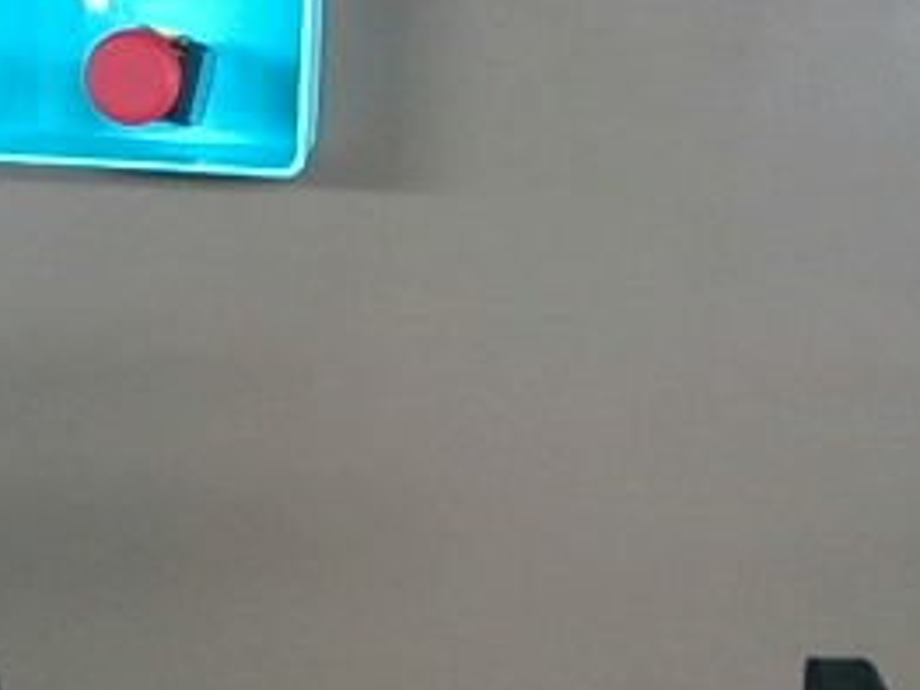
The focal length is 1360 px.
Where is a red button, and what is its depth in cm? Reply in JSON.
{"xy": [131, 78], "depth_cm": 53.6}
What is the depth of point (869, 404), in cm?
61.7
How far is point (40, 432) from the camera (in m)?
0.624
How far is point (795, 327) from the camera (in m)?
0.616
